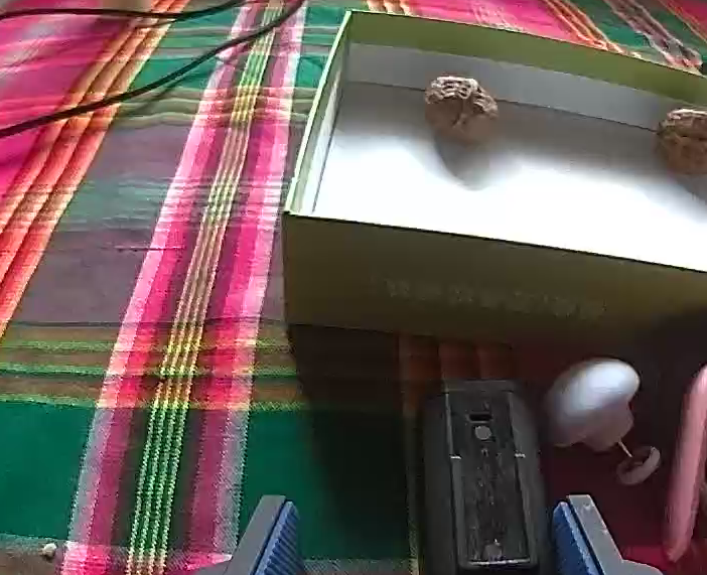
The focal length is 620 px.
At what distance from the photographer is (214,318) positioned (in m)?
0.164

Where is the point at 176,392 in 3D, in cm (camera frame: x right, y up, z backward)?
(-4.4, -2.5, -14.7)

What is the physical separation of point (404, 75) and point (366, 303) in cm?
14.1

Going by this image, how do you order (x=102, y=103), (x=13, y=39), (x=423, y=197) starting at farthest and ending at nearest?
(x=13, y=39) > (x=102, y=103) > (x=423, y=197)

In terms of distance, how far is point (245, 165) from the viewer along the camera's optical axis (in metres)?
0.216

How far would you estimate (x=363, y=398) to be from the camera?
14.8cm

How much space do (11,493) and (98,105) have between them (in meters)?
0.166

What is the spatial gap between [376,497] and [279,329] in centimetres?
5.3

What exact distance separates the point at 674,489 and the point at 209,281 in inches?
5.21

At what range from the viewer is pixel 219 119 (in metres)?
0.238

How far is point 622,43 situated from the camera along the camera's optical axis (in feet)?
1.173

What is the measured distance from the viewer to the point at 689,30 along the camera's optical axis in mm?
419

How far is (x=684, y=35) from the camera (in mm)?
405

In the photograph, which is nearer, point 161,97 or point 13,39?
point 161,97

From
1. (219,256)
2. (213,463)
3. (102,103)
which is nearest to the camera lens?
(213,463)

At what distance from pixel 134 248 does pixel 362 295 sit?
7.8 cm

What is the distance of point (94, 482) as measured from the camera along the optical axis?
0.419 ft

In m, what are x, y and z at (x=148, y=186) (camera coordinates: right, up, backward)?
(-0.071, 0.036, -0.206)

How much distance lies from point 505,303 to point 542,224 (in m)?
0.063

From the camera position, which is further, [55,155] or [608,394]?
[55,155]

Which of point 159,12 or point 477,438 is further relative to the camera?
point 159,12

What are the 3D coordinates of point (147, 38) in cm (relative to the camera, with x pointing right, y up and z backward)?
(-11.2, 13.4, -30.2)

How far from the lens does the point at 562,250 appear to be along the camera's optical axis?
0.136 m
